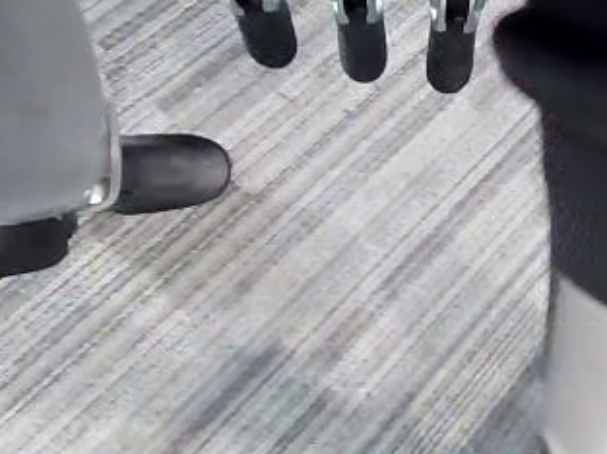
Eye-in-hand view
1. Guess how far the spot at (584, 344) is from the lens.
Roughly 2 inches.
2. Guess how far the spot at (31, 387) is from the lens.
Roughly 22 inches.
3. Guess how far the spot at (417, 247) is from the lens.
Roughly 23 inches.
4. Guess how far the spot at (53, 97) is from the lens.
Roughly 8 inches.
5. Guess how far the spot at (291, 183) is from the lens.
Roughly 23 inches.
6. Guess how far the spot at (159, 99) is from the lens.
Roughly 22 inches.
